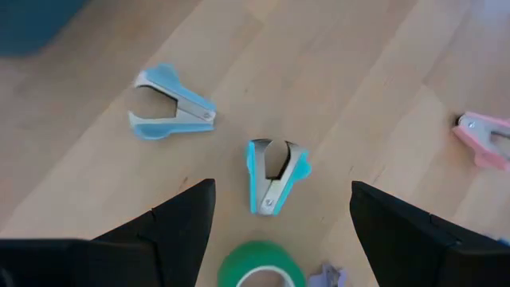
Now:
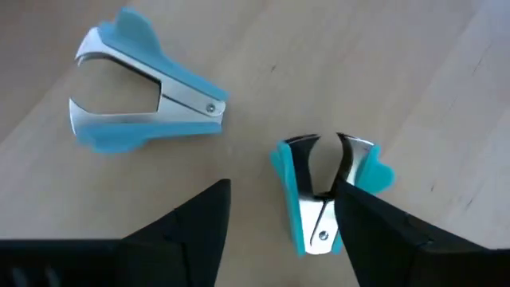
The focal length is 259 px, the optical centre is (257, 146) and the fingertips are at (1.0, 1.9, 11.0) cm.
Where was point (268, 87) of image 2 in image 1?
[244, 102]
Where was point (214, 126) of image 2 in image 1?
[209, 126]
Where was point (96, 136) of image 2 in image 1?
[143, 131]
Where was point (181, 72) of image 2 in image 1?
[189, 95]
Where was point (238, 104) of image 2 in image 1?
[224, 113]
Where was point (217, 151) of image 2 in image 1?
[210, 142]
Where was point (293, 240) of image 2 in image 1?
[249, 204]
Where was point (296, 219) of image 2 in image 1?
[253, 191]
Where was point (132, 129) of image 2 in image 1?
[164, 127]
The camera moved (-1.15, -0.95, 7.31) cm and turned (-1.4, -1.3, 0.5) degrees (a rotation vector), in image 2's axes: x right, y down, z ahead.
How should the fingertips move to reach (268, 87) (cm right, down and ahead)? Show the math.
Same point in image 1: (244, 102)
Lens distortion: small
Corrected for the turn = (244, 102) rotated by (1.4, 1.3, -0.5) degrees = (249, 96)
Shift in x = 249 - 268 = -19 px
Pixels from centre = 249 - 257 = -8 px
Depth = (focal length · move right - pixels from centre · move ahead) / shift = (259 · (-1.15) - (-8) · 7.31) / (-19) = (-297.85 - (-58.48)) / (-19) = -239.37 / (-19) = 12.6 cm
Right of the camera = (x - centre x) · depth / focal length = (268 - 257) · 12.6 / 259 = 0.5 cm
Down from the camera = (y - centre y) · depth / focal length = (87 - 146) · 12.6 / 259 = -2.9 cm
From the fingertips = (right, down, depth) - fingertips = (0.5, -2.9, 12.6) - (1.0, 1.9, 11.0) = (-0.5, -4.8, 1.6) cm
Would closing now pinch that exact spot? no
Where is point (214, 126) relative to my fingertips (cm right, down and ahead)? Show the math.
Same point in image 1: (209, 126)
Lens distortion: small
Corrected for the turn = (209, 126) rotated by (1.4, 1.3, -0.5) degrees = (215, 120)
Shift in y = 120 - 126 = -6 px, too small to triangulate
Depth by eye ≈ 10.2 cm
Right of the camera = (x - centre x) · depth / focal length = (214 - 257) · 10.2 / 259 = -1.7 cm
Down from the camera = (y - centre y) · depth / focal length = (126 - 146) · 10.2 / 259 = -0.8 cm
From the fingertips = (right, down, depth) - fingertips = (-1.7, -0.8, 10.2) - (1.0, 1.9, 11.0) = (-2.7, -2.7, -0.8) cm
Would closing now pinch that exact spot? no
